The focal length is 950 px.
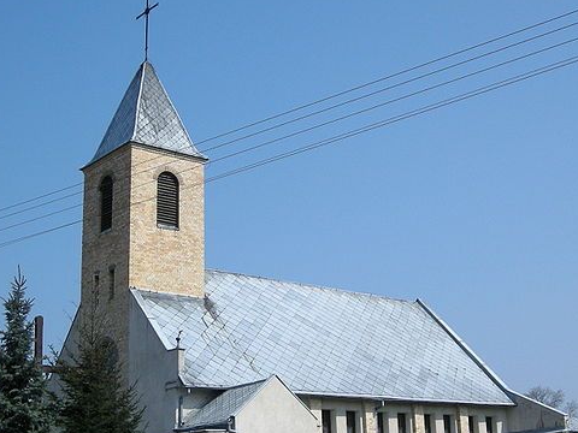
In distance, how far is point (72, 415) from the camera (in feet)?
97.3

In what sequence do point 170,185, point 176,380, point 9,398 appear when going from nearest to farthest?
point 9,398, point 176,380, point 170,185

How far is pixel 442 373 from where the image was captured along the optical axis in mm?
44667

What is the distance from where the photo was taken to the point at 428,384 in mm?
42734

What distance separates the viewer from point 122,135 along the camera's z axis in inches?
1594

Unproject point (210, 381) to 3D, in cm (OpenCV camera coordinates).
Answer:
(-288, 606, 3460)

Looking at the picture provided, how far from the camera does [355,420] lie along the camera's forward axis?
38.8 metres

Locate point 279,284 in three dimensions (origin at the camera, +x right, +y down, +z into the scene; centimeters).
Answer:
(-42, 321, 4454)

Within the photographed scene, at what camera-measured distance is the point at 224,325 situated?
3875 centimetres

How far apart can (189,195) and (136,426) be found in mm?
11887

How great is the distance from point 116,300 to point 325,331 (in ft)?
32.5

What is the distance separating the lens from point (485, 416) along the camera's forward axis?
1756 inches

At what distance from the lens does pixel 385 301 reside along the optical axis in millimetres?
49506

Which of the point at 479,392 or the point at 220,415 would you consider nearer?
the point at 220,415

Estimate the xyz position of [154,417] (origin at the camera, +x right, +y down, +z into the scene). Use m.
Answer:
(-4.90, 7.37, 34.59)

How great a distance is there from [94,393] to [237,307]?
11.6 m

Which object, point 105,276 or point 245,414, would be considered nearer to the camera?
point 245,414

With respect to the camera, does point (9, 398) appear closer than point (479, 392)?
Yes

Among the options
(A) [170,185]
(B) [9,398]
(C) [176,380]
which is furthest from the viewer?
(A) [170,185]

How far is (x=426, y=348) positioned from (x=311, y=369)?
9975mm

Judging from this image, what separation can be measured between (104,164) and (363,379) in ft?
46.9

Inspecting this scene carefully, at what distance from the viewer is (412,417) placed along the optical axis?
40.7 metres

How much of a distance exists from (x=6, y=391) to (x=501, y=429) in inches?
1020
